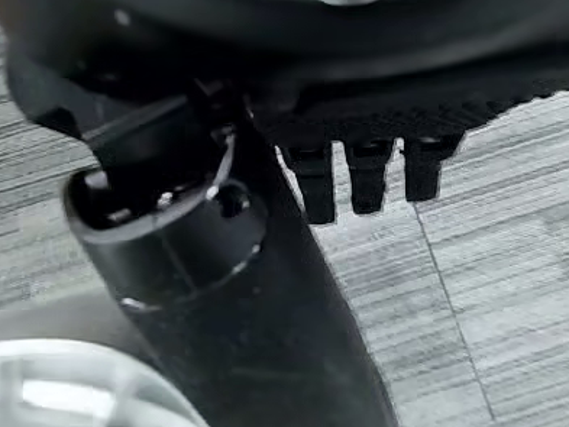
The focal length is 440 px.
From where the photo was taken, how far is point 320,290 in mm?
91

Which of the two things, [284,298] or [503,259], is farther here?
[503,259]

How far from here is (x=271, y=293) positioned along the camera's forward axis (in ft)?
0.270

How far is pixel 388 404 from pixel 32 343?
0.116 m

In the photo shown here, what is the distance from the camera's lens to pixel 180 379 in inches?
3.62

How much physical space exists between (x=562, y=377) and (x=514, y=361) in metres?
0.062

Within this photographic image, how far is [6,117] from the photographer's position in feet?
2.470

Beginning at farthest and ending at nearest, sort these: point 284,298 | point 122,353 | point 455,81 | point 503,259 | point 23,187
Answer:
1. point 23,187
2. point 503,259
3. point 122,353
4. point 284,298
5. point 455,81

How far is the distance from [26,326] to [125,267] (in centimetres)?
10.1

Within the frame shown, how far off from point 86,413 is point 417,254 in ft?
1.693

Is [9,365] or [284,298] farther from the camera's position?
[9,365]

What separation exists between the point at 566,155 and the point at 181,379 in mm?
682

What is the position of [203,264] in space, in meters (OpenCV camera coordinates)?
(-0.014, 0.009, 0.075)

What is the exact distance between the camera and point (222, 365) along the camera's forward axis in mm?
88

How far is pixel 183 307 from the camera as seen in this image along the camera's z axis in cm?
7.9

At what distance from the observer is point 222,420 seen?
0.323ft

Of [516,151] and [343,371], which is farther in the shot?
[516,151]

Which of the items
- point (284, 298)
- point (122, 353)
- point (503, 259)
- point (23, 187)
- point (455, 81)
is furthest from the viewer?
point (23, 187)

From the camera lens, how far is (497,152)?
62.7cm

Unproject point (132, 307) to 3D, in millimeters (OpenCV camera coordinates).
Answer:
(-27, 17, 81)

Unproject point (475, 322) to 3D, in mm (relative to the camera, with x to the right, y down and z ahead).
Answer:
(256, 145, 560)

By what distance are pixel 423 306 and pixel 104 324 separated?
1.645 ft

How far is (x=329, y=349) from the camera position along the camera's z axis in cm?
9.5
